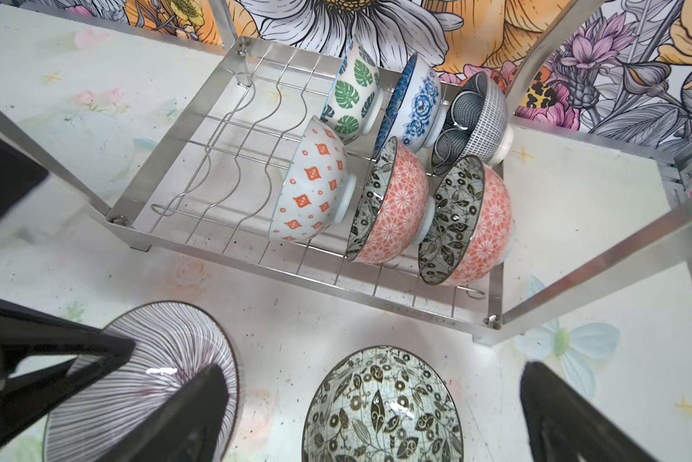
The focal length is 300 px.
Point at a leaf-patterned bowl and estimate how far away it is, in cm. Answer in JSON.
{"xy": [380, 413], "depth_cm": 25.9}
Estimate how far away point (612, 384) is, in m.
0.303
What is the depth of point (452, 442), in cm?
22.8
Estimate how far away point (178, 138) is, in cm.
34.1
